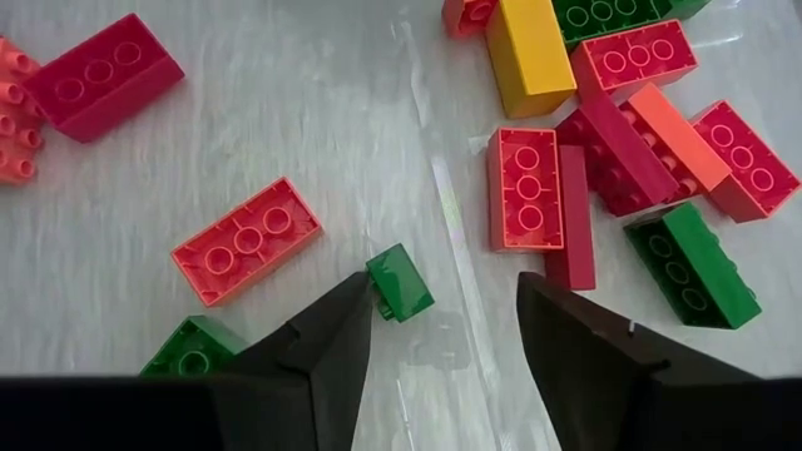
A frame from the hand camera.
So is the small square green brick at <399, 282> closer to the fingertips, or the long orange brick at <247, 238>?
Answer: the small square green brick
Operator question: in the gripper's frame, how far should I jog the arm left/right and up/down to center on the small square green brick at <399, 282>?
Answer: 1.1 cm left; 3.3 cm down
